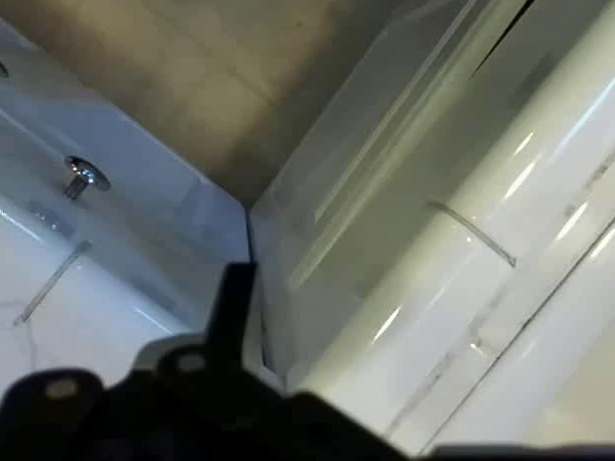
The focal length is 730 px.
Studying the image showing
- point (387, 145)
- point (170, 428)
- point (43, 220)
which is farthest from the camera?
point (387, 145)

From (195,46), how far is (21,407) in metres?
1.131

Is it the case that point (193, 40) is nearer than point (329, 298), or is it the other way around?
point (329, 298)

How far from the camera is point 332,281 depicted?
43.3 centimetres

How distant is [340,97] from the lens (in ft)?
3.662

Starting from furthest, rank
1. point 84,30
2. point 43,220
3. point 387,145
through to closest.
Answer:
point 84,30 > point 387,145 > point 43,220

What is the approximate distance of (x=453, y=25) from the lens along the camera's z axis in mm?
622

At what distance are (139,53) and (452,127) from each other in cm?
84.2

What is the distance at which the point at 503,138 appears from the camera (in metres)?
0.332

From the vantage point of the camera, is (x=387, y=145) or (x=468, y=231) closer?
(x=468, y=231)

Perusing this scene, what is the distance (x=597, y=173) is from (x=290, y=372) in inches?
6.89

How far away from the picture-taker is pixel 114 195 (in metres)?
0.479

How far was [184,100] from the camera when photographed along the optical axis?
3.910ft

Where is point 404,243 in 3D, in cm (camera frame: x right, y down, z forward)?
(4.7, 0.6, 34.8)

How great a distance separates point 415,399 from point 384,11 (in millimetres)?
972

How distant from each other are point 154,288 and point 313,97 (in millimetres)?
901

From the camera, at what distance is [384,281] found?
0.336 metres

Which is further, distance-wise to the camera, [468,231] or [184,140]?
[184,140]

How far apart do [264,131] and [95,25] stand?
1.043ft

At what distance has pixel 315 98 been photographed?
47.52 inches

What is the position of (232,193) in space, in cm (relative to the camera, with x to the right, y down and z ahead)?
(-12.4, -6.3, 121.7)

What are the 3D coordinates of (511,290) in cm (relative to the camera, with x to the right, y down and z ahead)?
(9.3, 2.7, 33.2)

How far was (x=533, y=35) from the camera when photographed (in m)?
0.424
